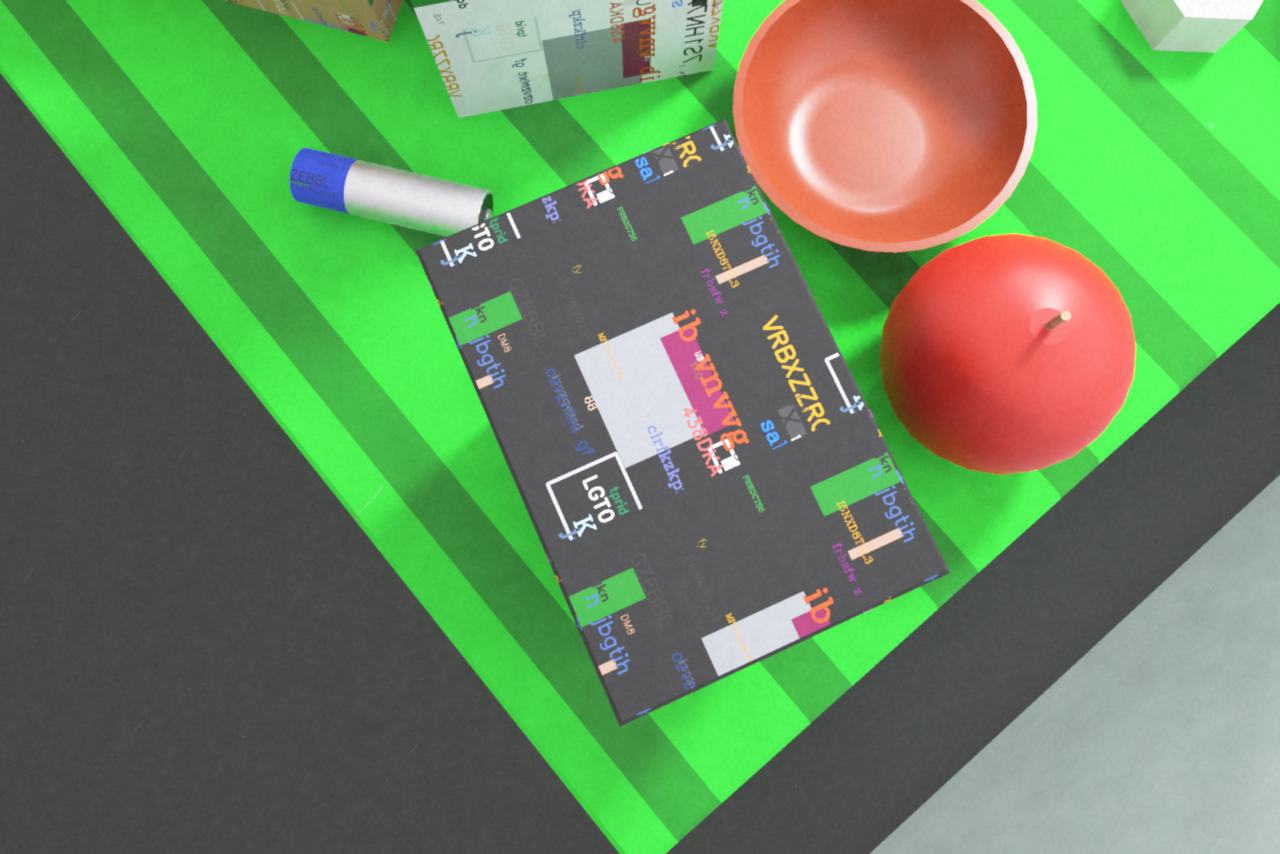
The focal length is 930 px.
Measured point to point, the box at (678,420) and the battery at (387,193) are 18 cm apart.
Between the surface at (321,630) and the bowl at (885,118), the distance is 77 cm.
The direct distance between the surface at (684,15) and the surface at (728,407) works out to 18 cm.
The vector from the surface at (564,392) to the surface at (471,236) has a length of 3 cm.
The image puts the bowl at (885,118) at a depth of 32 cm.
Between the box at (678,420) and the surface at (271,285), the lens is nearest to the box at (678,420).
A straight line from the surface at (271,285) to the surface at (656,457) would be 21 cm long.
